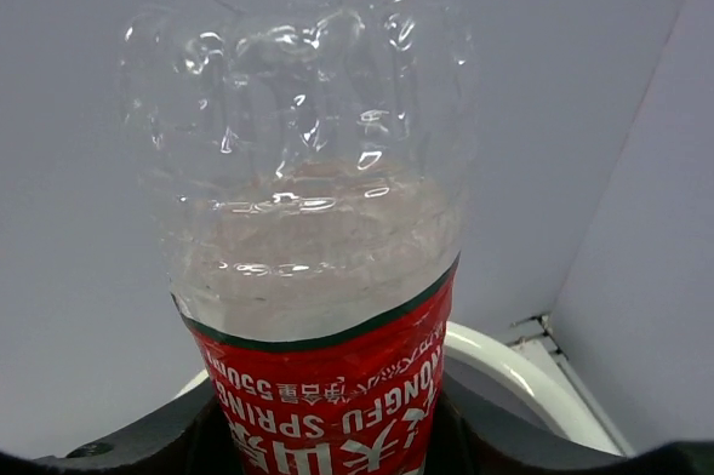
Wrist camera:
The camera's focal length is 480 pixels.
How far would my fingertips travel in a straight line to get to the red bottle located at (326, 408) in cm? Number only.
6.5
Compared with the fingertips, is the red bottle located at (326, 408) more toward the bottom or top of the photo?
bottom
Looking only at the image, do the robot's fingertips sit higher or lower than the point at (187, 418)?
higher
